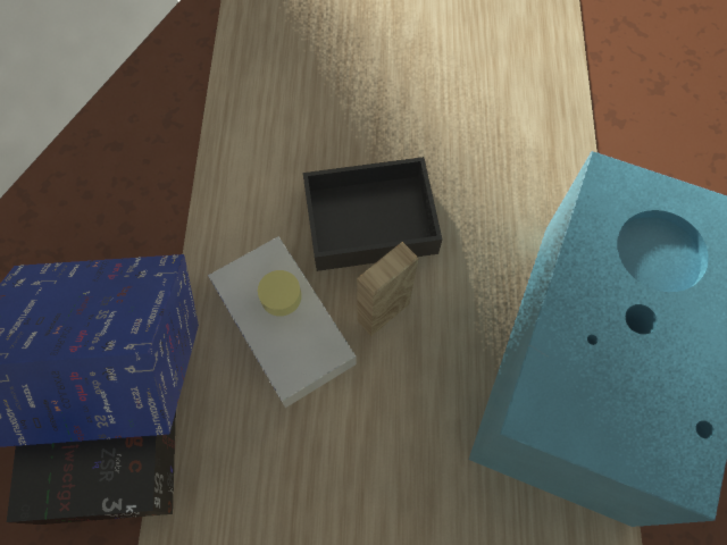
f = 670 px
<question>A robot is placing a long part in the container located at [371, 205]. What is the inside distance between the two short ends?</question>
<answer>6.1 cm</answer>
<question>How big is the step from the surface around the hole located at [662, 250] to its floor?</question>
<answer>0.6 cm</answer>
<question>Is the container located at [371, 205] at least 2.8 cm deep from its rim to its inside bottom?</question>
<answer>no</answer>
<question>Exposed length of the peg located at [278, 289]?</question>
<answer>1.0 cm</answer>
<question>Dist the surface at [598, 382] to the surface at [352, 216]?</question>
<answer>16.3 cm</answer>
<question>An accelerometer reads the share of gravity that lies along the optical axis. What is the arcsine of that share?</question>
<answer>68 degrees</answer>
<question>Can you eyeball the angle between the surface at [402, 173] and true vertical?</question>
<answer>2 degrees</answer>
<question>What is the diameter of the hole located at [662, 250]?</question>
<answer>3.7 cm</answer>
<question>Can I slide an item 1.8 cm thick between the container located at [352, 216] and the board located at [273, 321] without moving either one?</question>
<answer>no</answer>
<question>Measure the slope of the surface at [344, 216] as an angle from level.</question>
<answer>0 degrees</answer>
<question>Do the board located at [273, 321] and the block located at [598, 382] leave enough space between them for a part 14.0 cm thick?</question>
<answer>no</answer>
